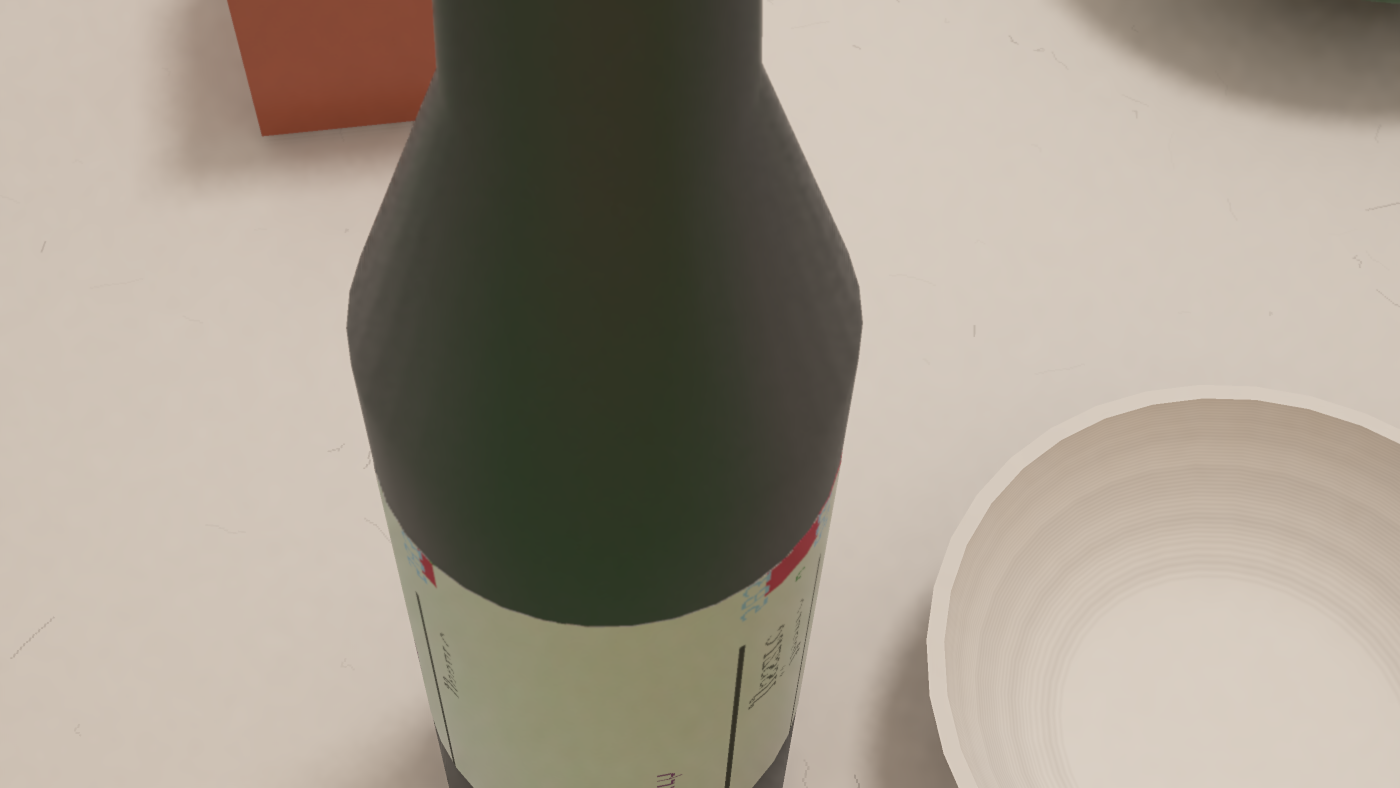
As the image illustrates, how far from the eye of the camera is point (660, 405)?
7.53 inches

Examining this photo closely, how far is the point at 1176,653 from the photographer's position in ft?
1.123

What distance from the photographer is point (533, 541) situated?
0.204 meters

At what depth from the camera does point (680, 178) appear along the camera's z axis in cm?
17.6

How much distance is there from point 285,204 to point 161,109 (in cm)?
4.0

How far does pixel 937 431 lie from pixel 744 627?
0.147m

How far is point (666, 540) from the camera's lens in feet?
0.669

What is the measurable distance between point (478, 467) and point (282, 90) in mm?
220

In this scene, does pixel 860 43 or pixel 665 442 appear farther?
pixel 860 43

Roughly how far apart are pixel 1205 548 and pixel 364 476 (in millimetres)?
162

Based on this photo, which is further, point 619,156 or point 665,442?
point 665,442

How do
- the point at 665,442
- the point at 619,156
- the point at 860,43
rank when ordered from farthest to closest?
1. the point at 860,43
2. the point at 665,442
3. the point at 619,156

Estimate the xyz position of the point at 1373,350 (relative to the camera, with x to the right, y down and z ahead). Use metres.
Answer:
(0.140, -0.009, 0.386)

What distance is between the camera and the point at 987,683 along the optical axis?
327 millimetres

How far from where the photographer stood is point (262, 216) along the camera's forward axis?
397 millimetres

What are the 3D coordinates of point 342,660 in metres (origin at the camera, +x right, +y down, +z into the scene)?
(-0.066, 0.049, 0.341)

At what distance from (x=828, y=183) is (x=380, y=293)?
217 mm

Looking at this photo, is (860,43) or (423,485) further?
(860,43)

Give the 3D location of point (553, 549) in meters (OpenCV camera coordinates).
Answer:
(-0.016, 0.017, 0.205)

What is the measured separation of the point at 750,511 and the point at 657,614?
0.020m

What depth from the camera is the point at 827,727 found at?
1.105ft

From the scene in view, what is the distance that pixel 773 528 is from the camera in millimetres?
215

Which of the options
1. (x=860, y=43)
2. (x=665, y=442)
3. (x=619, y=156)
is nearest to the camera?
(x=619, y=156)
